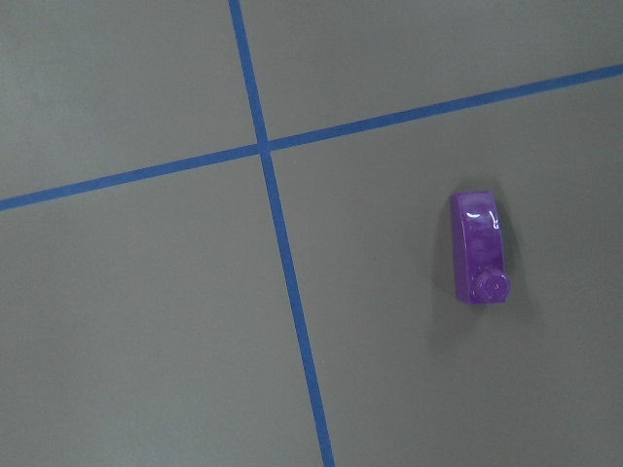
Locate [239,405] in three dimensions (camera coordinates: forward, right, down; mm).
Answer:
(417, -66, 156)

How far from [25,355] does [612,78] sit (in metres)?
0.611

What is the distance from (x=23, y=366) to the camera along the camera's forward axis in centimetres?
42.7

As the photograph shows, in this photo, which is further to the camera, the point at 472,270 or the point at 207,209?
the point at 207,209

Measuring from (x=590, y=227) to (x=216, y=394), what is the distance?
0.377 metres

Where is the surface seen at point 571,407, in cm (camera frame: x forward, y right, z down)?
(40.6, 23.4, 15.4)

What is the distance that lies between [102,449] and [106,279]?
0.157 m

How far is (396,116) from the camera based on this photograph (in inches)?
16.73

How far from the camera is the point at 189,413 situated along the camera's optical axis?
1.373ft

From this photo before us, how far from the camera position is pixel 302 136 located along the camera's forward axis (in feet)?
1.402

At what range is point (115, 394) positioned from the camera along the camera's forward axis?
42.2 centimetres

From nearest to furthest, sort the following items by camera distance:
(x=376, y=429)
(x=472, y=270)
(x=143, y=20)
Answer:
(x=472, y=270) < (x=376, y=429) < (x=143, y=20)

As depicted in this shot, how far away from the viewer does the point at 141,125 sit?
0.436 m

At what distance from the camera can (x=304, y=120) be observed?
430 millimetres

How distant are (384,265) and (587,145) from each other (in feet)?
0.718

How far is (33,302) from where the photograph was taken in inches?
16.92

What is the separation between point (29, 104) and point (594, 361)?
58.5 cm

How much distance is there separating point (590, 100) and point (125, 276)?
466mm

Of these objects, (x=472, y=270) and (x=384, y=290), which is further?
(x=384, y=290)

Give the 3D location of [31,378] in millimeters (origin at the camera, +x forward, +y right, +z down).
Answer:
(426, -265, 135)

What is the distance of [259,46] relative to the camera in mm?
435

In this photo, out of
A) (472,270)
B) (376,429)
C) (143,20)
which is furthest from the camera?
(143,20)
